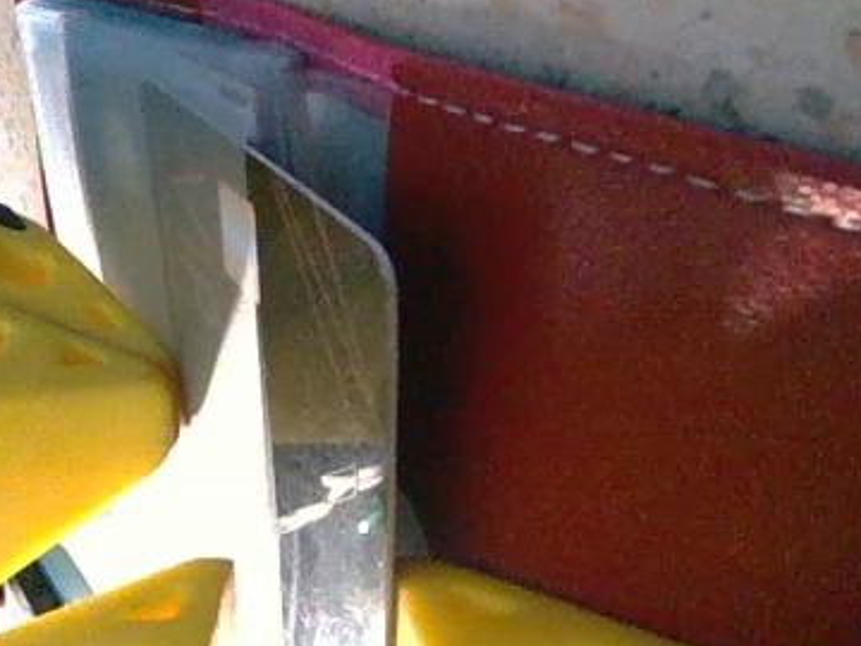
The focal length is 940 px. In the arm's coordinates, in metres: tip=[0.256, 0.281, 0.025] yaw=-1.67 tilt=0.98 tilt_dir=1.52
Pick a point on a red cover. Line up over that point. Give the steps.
Red cover: pixel (678, 388)
Going straight down, the gripper lands at: (356, 579)
Offset right in the picture ≈ 0.024 m
Offset up in the picture ≈ 0.036 m
Picture right, in the arm's axes = (cos(yaw), sin(yaw)) = (cos(-1.67), sin(-1.67)) = (-0.099, -0.995)
Picture up, in the arm's axes = (-sin(yaw), cos(yaw)) = (0.995, -0.099)
Move = offset right × picture right + offset up × picture up = 0.024 × (-0.099, -0.995) + 0.036 × (0.995, -0.099) = (0.033, -0.027) m
New position = tip + move = (0.256, 0.281) + (0.033, -0.027) = (0.289, 0.254) m
Distance to move = √(0.033² + (-0.027)²) = 0.043 m
Lined up before moving (within 0.02 m)? 0.043 ≥ 0.02, so no
